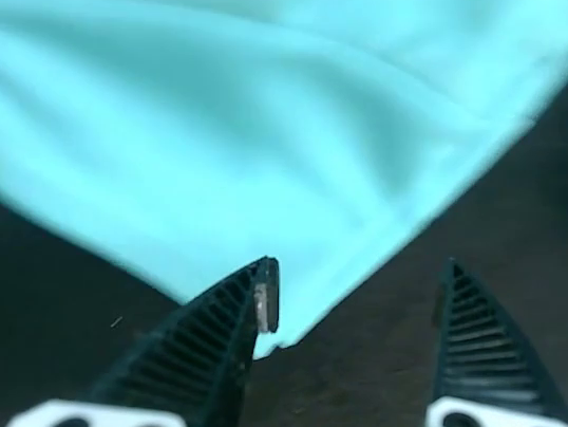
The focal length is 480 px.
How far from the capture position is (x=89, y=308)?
0.566 ft

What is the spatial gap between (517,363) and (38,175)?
0.14 m

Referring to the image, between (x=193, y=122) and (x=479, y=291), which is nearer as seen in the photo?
(x=479, y=291)

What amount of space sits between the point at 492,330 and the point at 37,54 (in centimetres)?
13.8

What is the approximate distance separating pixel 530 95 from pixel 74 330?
17.1 centimetres

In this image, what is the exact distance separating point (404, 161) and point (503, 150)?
0.098ft

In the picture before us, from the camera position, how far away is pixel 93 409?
7.8cm

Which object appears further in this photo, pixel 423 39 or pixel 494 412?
pixel 423 39

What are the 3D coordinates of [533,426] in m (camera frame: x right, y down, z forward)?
(0.039, 0.033, 0.076)

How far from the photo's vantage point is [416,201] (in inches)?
6.02

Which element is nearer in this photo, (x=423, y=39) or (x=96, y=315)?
(x=423, y=39)

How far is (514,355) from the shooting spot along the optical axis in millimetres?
92

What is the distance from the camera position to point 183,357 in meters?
0.09

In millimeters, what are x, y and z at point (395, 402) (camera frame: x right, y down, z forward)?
(43, 72, 187)

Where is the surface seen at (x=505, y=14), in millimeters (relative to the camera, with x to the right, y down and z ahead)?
(61, -55, 130)

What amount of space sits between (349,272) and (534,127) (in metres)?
0.07

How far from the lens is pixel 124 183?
153mm

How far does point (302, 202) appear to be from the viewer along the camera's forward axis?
0.504ft

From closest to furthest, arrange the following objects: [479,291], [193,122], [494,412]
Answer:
[494,412]
[479,291]
[193,122]

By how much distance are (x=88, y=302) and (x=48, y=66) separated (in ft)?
0.27

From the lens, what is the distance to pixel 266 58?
136 mm

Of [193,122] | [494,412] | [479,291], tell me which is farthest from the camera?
[193,122]

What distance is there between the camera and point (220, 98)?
0.14m
